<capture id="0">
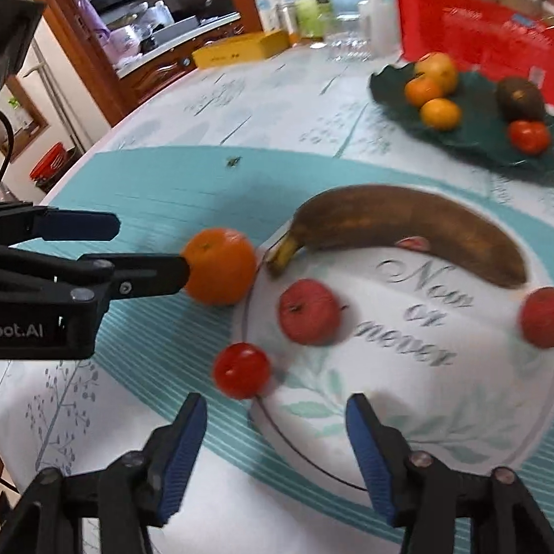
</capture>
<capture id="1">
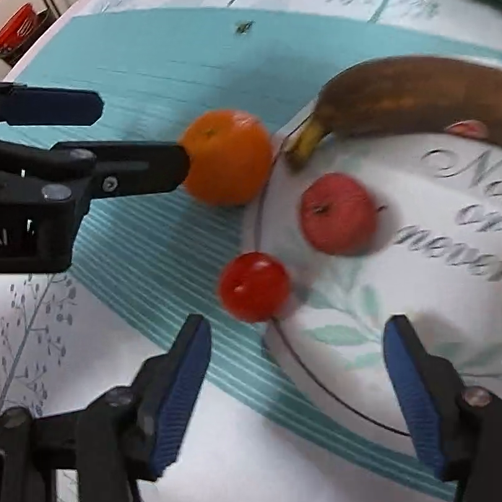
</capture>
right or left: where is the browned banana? Right.
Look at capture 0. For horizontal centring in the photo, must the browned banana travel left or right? Left.
